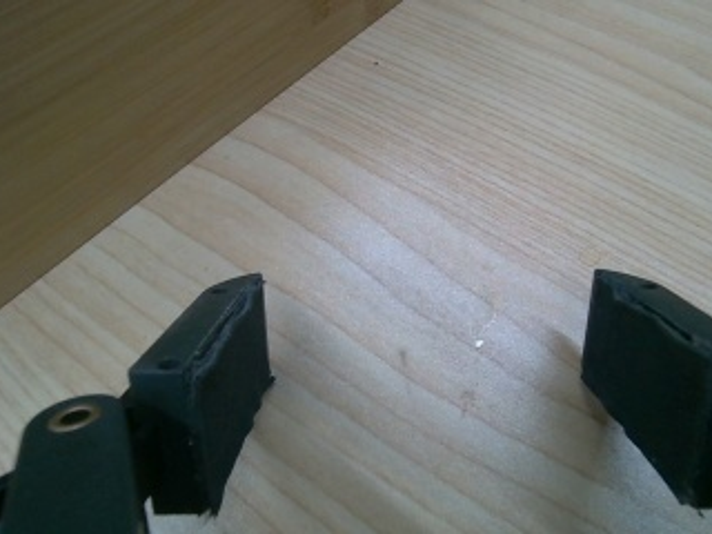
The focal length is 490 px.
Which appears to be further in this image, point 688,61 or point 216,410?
point 688,61

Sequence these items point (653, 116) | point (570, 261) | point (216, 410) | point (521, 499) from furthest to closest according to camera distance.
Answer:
point (653, 116) > point (570, 261) > point (521, 499) > point (216, 410)

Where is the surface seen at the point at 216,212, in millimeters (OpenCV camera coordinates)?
(-36, -14, 128)

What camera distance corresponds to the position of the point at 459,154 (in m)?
0.134

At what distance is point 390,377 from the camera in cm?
10.3

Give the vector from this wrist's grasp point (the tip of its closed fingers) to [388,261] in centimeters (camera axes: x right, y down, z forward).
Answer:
(-0.7, -0.8, 0.6)

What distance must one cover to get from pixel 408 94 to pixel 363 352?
8.4cm

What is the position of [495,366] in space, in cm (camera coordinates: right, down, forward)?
(3.0, 2.1, 10.3)

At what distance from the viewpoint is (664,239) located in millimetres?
116

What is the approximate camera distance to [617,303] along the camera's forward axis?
7.6 cm

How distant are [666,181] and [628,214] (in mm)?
17

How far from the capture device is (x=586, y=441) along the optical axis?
0.094m

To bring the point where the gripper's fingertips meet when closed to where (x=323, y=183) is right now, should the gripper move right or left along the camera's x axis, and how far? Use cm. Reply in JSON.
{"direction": "left", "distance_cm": 2.4}

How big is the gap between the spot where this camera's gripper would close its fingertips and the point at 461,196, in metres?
0.032

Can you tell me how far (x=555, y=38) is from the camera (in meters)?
0.158

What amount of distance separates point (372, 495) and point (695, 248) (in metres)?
0.097

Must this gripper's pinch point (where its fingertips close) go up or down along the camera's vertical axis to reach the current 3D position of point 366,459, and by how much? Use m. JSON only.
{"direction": "down", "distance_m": 0.031}

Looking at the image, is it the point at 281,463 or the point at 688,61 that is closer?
the point at 281,463

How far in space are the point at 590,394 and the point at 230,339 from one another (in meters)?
0.074

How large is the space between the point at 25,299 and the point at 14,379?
20 mm

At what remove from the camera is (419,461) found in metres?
0.094

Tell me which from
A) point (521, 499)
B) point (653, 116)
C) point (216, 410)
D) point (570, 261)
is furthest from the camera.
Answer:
point (653, 116)

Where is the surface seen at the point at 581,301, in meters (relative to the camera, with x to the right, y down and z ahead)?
(0.053, 0.008, 0.109)

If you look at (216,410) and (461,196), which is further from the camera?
(461,196)

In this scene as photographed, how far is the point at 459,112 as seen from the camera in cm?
14.3

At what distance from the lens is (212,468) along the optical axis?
0.066 meters
